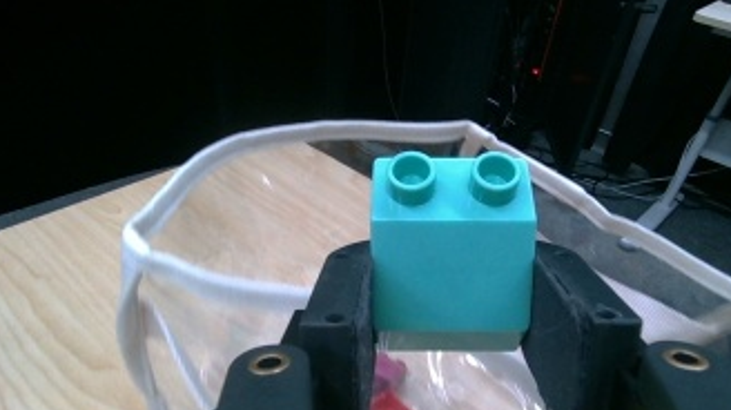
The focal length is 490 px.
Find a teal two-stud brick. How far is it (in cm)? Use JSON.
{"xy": [451, 243], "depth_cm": 9.5}
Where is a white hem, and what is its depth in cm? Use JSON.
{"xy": [239, 145], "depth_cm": 24.1}
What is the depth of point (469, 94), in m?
1.550
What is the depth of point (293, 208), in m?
0.533
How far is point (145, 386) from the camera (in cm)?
23.8
